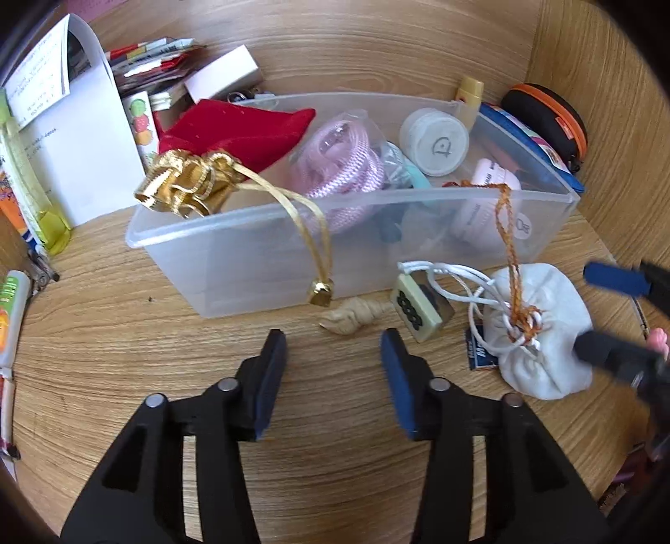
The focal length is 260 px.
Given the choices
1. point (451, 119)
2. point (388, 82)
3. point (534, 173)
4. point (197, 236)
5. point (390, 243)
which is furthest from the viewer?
point (388, 82)

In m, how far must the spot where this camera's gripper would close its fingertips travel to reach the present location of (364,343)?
0.02

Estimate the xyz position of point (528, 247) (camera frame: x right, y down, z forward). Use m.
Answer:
(0.147, -0.017, 0.154)

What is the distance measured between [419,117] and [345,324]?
0.19 meters

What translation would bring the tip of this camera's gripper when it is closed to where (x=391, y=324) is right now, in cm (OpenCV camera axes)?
(3.3, -0.4, 1.1)

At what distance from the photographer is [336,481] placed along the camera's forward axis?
0.291 feet

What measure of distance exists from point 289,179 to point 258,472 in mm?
173

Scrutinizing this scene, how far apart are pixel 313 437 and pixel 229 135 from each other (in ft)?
0.50

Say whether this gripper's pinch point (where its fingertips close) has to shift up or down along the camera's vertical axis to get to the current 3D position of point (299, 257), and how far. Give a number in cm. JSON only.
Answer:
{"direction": "up", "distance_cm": 4.0}

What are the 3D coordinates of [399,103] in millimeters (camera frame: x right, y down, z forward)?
(60, -155, 196)

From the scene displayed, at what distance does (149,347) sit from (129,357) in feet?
0.06

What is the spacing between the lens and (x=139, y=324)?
129 millimetres

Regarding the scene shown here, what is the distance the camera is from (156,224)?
0.09m

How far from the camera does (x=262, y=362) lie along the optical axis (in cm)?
9.1

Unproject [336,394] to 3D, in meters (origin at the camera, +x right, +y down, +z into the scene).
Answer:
(0.001, 0.061, 0.116)

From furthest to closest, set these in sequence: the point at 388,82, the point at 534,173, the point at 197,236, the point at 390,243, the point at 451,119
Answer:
the point at 388,82
the point at 451,119
the point at 534,173
the point at 390,243
the point at 197,236

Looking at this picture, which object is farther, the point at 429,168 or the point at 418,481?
the point at 429,168

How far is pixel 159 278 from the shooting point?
0.497 ft

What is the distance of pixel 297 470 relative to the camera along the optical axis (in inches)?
3.60

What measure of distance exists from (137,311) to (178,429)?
11.3 centimetres

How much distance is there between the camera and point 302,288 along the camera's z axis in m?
0.13

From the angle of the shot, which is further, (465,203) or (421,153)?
(421,153)

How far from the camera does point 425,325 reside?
122 millimetres

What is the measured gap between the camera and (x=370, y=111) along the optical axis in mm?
200

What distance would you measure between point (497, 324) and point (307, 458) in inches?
4.60

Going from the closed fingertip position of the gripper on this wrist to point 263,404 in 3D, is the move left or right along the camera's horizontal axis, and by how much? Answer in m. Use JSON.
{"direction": "left", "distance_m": 0.023}

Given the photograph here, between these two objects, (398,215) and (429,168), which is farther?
(429,168)
